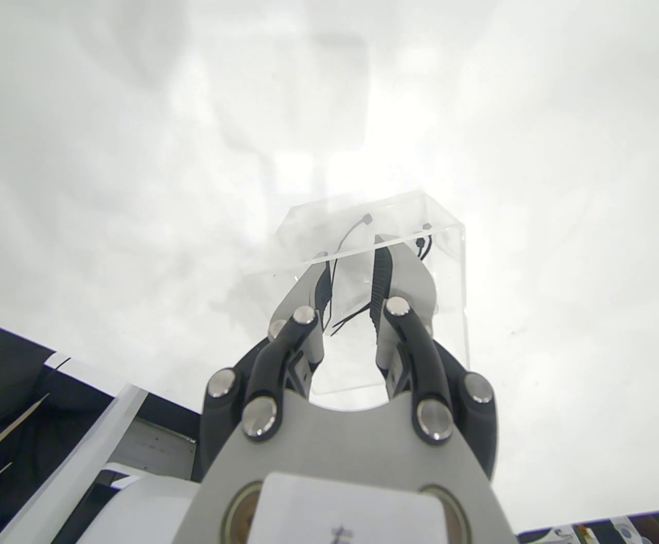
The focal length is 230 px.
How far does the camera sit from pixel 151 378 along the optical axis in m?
0.201

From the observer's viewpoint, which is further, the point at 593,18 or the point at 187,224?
the point at 187,224

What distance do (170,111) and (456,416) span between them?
0.536 feet

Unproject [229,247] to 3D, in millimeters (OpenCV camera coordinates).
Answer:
(-73, -5, 140)

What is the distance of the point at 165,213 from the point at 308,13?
0.395 feet

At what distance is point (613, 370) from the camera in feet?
0.640

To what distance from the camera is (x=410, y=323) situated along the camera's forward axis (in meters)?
0.080

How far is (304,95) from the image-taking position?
10.3cm

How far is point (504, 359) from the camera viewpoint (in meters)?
0.190

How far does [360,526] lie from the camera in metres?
0.040

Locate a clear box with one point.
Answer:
(448,288)

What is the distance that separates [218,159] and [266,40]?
0.183 ft

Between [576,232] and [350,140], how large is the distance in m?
0.140

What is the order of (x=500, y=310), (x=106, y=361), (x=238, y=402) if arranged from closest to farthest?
1. (x=238, y=402)
2. (x=500, y=310)
3. (x=106, y=361)

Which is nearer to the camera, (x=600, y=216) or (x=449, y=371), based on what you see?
(x=449, y=371)

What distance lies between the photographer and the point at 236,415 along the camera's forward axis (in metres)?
0.063

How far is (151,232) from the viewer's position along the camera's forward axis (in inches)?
5.34

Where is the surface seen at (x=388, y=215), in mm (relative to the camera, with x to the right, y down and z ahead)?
(22, -22, 129)
